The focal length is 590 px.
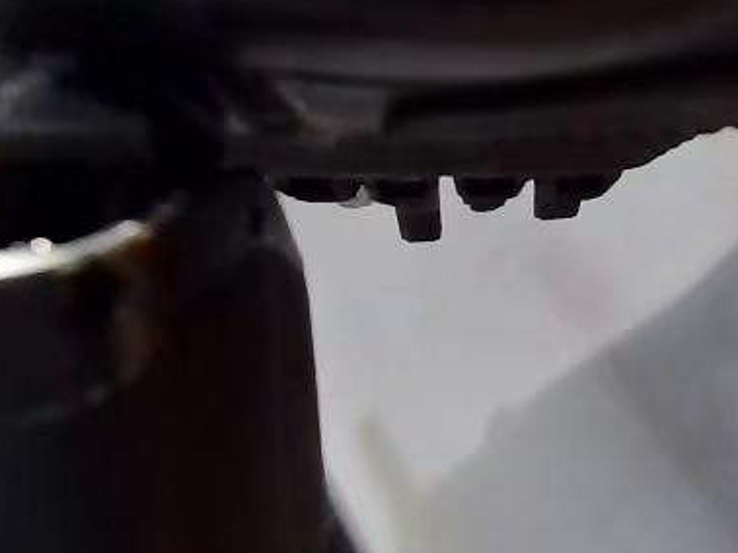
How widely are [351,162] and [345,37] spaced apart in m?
0.019

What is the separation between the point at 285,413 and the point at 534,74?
4.4 centimetres

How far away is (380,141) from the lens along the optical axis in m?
0.069

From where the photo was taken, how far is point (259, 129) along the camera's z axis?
66 millimetres

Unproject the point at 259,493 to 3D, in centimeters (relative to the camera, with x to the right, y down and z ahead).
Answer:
(-1.1, 2.3, 6.2)

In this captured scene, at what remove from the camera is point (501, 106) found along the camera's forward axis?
0.063 metres

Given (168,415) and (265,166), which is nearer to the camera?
(168,415)

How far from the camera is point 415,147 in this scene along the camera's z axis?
0.229ft

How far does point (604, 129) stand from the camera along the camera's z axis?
0.218ft

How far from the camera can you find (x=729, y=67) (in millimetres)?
57

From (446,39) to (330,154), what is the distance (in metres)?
0.022

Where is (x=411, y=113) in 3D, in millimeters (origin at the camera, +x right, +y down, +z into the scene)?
(5, -17, 64)

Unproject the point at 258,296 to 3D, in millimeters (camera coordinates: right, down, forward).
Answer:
(-12, 2, 65)

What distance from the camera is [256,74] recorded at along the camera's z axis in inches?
2.33

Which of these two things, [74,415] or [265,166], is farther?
[265,166]

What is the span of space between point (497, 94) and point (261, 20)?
2.4 centimetres

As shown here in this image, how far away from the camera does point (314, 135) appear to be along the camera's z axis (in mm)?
67

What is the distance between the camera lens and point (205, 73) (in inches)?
2.31

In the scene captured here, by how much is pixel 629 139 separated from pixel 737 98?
0.039 feet

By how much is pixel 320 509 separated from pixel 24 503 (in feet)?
0.129
